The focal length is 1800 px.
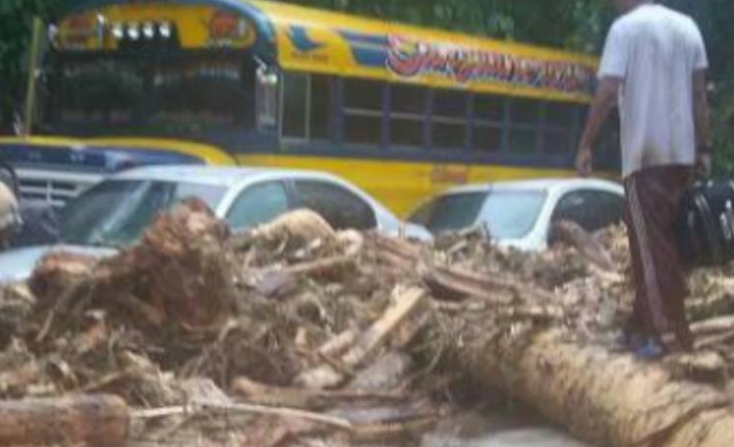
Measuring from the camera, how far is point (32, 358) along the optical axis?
7196 millimetres

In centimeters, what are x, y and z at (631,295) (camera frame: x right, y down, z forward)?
(127, 35, 870)

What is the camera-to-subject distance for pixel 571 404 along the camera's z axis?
771 centimetres

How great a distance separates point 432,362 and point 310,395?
1.05 m

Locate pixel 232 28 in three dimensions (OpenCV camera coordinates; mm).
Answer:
(-1171, -1702, 15660)

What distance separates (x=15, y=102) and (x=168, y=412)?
17572 mm

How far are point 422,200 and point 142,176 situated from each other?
6395 mm

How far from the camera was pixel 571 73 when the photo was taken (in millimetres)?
21230

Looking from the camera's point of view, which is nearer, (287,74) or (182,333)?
(182,333)

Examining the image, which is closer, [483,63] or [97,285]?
[97,285]

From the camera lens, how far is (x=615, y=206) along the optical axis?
1504 centimetres

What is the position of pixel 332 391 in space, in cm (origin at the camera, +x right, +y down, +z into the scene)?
(-15, 73, 780)

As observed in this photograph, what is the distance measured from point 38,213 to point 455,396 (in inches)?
169

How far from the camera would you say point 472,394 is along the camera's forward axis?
853 centimetres

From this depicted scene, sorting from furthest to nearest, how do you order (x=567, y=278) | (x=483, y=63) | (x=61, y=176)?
1. (x=483, y=63)
2. (x=61, y=176)
3. (x=567, y=278)

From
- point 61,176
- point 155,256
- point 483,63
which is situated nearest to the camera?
point 155,256

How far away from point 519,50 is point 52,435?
15293 mm

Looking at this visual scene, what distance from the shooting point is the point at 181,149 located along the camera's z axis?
49.7ft

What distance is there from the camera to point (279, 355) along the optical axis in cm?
796

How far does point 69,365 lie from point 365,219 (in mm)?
5987

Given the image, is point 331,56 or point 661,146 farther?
point 331,56

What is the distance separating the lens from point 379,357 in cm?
841

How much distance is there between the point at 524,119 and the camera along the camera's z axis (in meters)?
20.2
